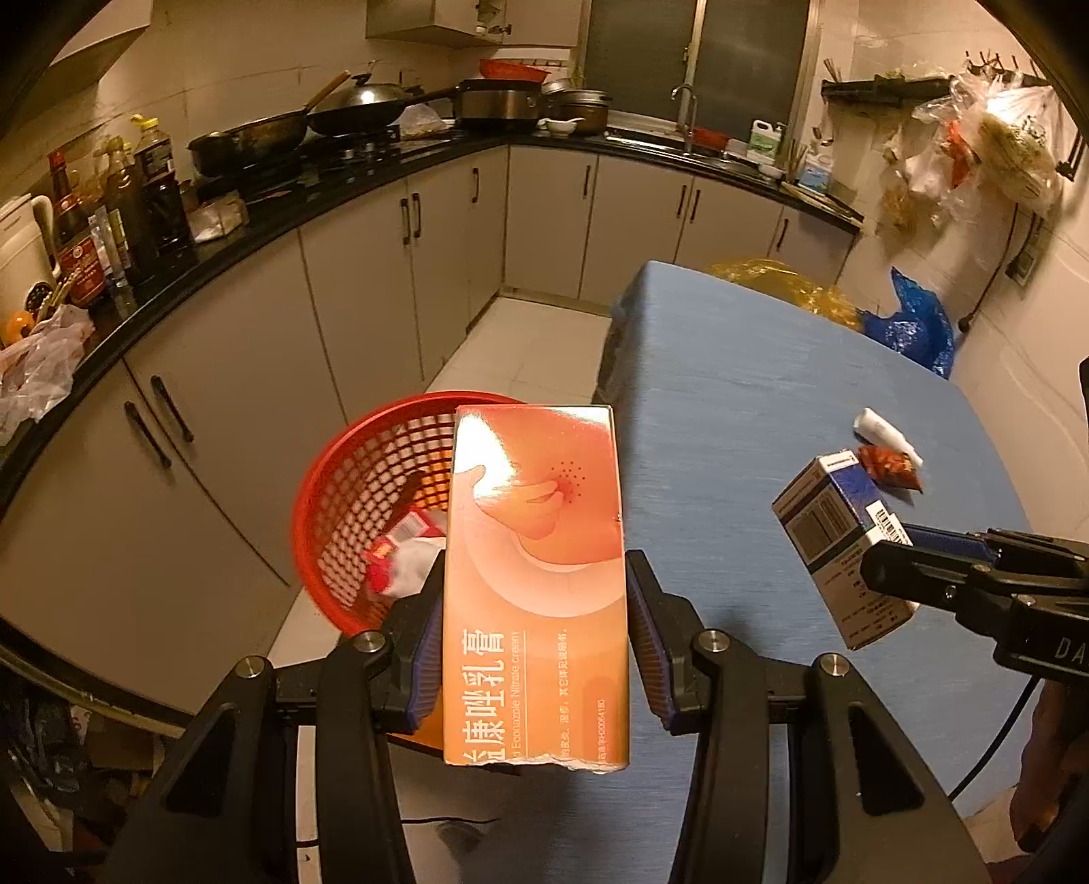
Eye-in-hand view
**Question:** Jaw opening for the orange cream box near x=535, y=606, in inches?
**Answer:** about 1.8 in

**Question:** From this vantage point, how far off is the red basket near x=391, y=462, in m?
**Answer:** about 0.327 m

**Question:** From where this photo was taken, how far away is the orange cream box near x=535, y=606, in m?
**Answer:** about 0.097 m

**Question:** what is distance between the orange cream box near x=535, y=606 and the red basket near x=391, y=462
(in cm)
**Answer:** about 26.2 cm

